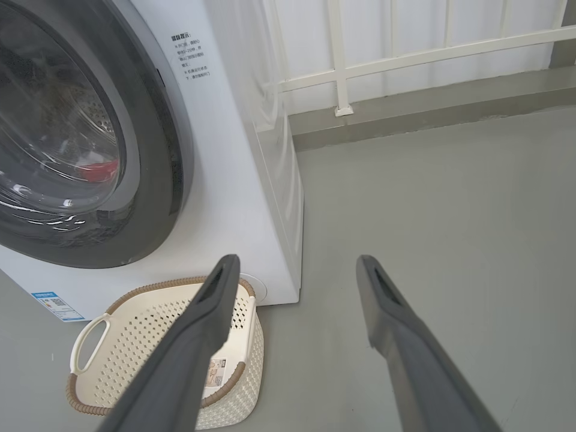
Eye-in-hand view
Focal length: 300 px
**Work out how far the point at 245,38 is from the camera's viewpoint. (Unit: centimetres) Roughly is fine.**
About 41 centimetres.

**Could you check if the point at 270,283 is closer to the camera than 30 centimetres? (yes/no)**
No.

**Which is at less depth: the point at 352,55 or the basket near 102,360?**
The basket near 102,360.

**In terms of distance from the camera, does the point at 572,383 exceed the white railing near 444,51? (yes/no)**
No.

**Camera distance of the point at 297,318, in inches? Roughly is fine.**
About 22 inches.

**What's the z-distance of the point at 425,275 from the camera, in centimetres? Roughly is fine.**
About 58 centimetres.

